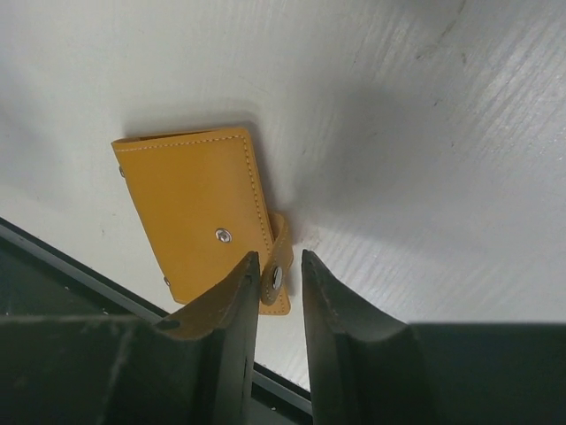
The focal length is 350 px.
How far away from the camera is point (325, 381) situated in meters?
0.075

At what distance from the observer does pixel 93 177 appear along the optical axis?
215 mm

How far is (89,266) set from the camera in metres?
0.258

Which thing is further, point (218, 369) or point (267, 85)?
point (267, 85)

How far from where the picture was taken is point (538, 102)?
5.00 inches

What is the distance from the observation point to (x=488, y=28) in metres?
0.122

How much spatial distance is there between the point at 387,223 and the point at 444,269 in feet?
0.119

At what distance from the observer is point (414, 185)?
6.10 inches

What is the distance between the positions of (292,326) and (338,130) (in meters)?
0.125

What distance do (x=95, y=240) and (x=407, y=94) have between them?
219 millimetres

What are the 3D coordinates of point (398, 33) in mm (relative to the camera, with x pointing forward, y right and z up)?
(131, 44, 69)

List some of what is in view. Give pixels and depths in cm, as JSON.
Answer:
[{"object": "card holder", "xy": [190, 209], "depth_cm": 18.0}, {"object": "bench", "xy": [398, 134], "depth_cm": 14.7}]

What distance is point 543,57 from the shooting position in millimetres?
121

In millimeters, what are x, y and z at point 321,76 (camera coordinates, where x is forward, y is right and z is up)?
(147, 16, 59)

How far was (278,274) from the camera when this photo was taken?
0.155 m

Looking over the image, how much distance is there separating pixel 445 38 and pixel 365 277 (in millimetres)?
115

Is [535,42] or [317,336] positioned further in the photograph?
[535,42]

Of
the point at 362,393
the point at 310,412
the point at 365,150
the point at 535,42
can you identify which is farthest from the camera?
the point at 310,412
